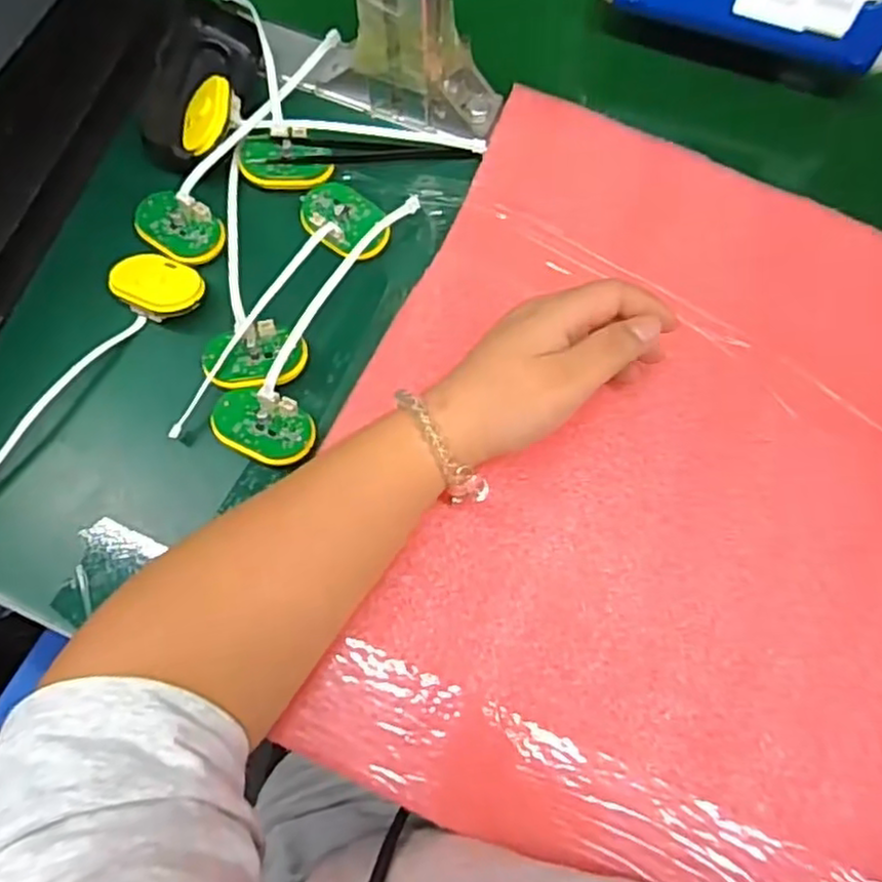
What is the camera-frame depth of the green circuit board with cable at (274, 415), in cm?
39.1
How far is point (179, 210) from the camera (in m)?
0.42
